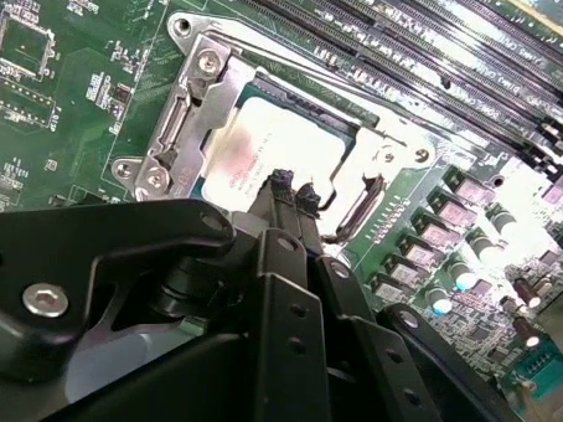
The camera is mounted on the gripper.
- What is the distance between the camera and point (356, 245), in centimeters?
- Estimated at 20.1 centimeters.
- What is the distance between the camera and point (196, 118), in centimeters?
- Estimated at 16.8 centimeters.
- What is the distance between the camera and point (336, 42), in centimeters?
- Estimated at 16.2 centimeters.
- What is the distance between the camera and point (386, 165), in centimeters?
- Estimated at 18.0 centimeters.
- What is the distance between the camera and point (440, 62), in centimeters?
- Estimated at 16.6 centimeters.
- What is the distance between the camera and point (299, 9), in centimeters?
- Estimated at 15.7 centimeters.
